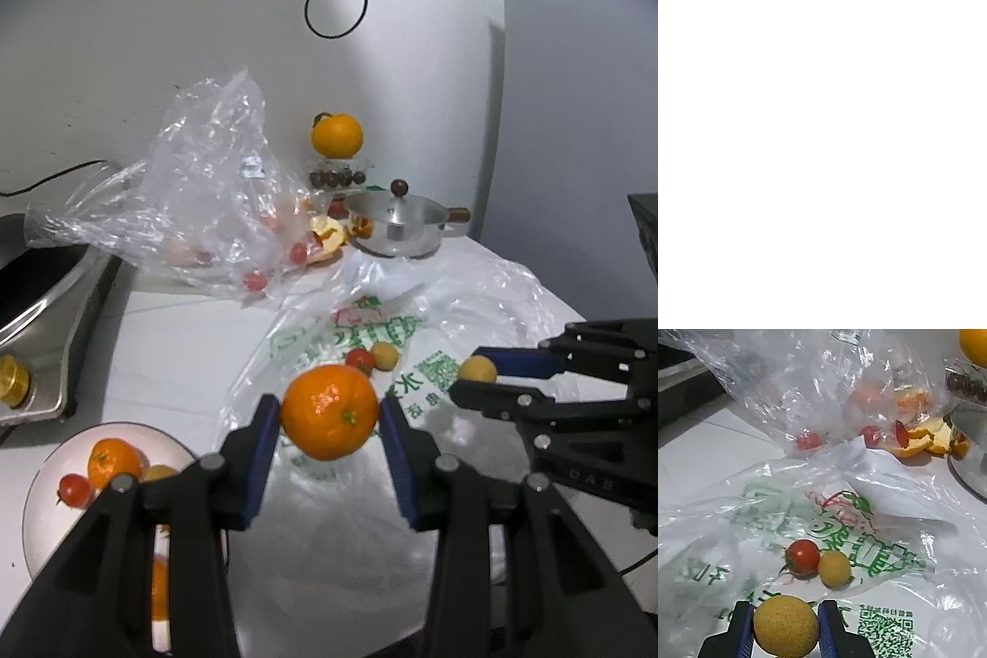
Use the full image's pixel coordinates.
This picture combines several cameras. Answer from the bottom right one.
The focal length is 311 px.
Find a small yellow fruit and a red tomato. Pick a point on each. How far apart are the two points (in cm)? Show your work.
Small yellow fruit: pixel (786, 627), depth ≈ 10.9 cm
Red tomato: pixel (802, 558), depth ≈ 22.7 cm
Gap in the image plane ≈ 1.9 cm
Depth gap = 22.7 − 10.9 = 11.8 cm
Distance = √(gap in the image plane² + depth gap²) = √(1.9² + 11.8²) = 12.0 cm
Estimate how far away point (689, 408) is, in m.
0.467
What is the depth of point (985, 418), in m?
0.318
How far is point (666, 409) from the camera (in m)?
0.401
